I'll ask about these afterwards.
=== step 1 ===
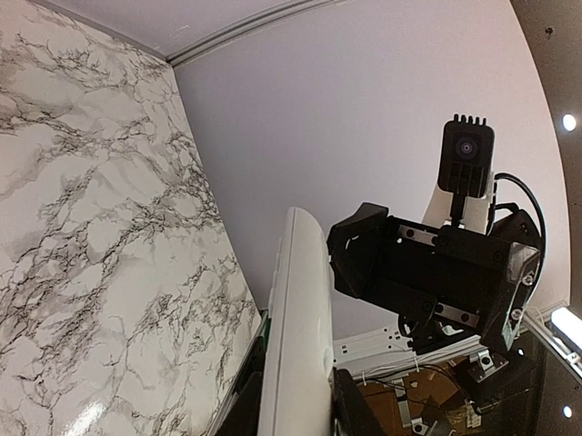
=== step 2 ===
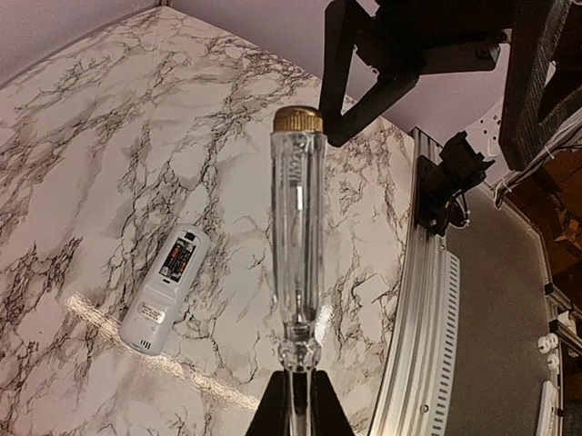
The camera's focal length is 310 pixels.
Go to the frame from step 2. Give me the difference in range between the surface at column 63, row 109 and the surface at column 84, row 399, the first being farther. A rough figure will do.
13 cm
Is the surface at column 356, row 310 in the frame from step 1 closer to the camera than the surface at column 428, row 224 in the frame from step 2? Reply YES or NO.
NO
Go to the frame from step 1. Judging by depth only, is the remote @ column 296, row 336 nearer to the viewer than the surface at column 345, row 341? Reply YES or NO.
YES
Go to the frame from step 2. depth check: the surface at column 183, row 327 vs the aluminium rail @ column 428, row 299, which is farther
the aluminium rail @ column 428, row 299
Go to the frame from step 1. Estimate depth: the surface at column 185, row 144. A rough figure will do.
65 cm
